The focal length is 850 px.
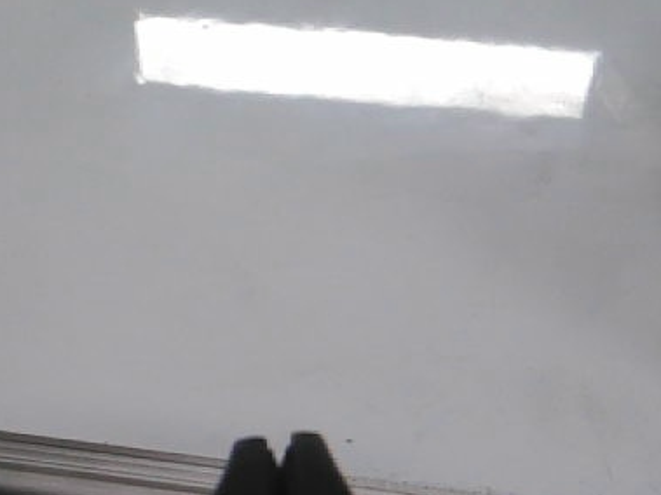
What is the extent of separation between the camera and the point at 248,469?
0.326 feet

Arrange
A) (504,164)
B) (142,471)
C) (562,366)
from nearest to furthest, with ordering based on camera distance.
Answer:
(142,471), (562,366), (504,164)

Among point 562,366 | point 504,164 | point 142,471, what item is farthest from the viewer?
point 504,164

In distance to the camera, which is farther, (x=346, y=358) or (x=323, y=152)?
(x=323, y=152)

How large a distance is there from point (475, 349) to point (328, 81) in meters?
0.111

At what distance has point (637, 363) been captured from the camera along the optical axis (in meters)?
0.293

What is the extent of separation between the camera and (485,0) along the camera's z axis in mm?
333

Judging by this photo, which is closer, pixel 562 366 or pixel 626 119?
pixel 562 366

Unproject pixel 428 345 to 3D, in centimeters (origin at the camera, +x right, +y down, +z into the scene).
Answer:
(3.3, 3.3, 28.9)

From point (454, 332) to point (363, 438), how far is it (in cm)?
4.8

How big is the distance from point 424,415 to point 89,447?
0.109 metres

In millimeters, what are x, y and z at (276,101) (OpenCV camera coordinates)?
(-20, -53, 312)

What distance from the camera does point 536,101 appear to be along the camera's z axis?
322mm

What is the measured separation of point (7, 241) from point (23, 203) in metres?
0.015

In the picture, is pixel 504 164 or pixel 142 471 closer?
pixel 142 471

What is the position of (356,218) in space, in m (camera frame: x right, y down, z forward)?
(0.009, -0.010, 0.302)

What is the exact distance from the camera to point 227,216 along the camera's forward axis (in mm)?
297

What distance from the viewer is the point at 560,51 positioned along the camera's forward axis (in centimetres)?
33.0

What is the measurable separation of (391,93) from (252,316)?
0.099 m

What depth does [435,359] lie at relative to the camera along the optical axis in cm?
28.8

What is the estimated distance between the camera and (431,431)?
280 millimetres

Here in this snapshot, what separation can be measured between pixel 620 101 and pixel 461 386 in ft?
0.409

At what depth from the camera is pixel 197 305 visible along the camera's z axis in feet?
0.939
